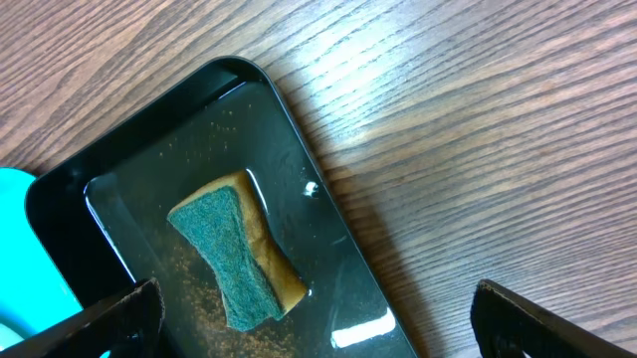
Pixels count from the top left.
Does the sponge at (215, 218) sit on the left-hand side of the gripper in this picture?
Yes.
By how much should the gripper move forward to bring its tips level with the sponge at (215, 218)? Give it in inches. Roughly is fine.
About 4 in, forward only.
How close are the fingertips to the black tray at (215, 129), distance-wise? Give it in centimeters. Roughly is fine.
15 cm in a straight line.
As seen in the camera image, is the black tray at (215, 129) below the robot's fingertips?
No.
